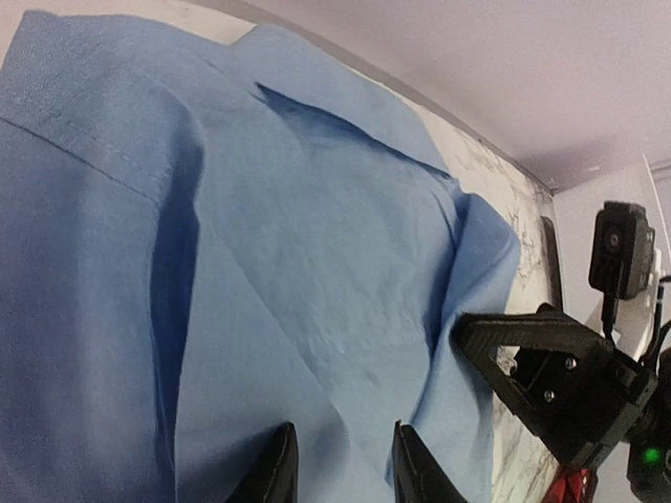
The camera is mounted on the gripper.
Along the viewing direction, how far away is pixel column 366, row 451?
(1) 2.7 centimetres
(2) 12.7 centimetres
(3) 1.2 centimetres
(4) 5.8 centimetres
2
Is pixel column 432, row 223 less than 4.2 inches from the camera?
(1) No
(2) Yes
1
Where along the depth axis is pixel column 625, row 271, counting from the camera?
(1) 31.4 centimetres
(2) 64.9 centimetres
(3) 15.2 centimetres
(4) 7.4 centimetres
3
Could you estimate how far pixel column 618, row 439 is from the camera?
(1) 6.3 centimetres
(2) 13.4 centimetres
2
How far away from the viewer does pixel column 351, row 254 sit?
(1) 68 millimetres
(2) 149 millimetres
2
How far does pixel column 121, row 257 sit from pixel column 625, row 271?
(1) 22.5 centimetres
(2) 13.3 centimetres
1
